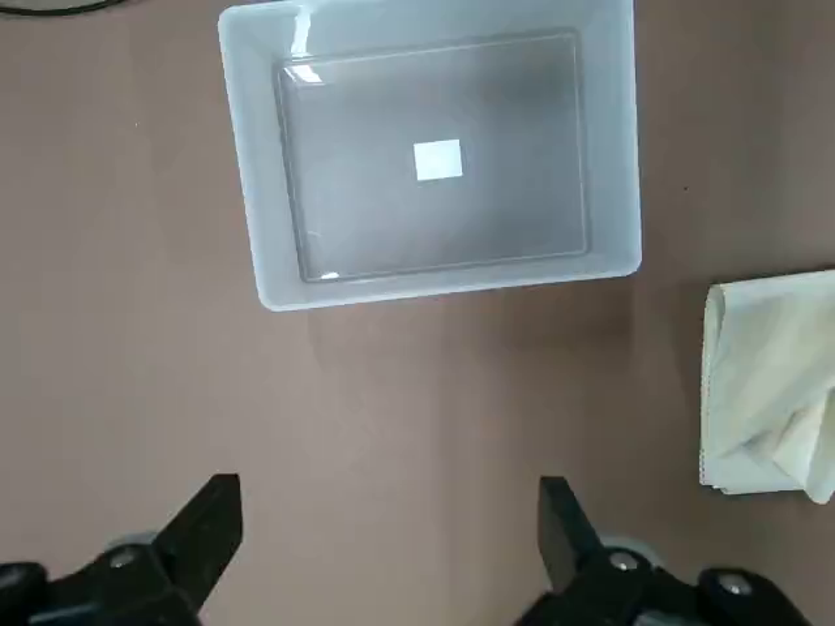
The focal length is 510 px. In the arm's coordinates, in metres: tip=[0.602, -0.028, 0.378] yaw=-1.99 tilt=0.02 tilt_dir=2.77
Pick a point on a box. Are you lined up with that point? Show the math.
Box: at (431, 155)
Spot straight below the gripper: (417, 315)
Gap right in the picture ~ 0.014 m
Gap up in the picture ~ 0.162 m
Picture right, in the arm's axes = (cos(yaw), sin(yaw)) = (cos(-1.99), sin(-1.99)) = (-0.407, -0.913)
Picture up, in the arm's axes = (-sin(yaw), cos(yaw)) = (0.913, -0.407)
Move = gap right * picture right + gap up * picture up = 0.014 * (-0.407, -0.913) + 0.162 * (0.913, -0.407) = (0.142, -0.079) m
New position = tip + move = (0.602, -0.028) + (0.142, -0.079) = (0.744, -0.107) m
Distance to move = sqrt(0.142**2 + (-0.079)**2) = 0.162 m
Lined up (within 0.02 m)? 0.162 >= 0.02, so no
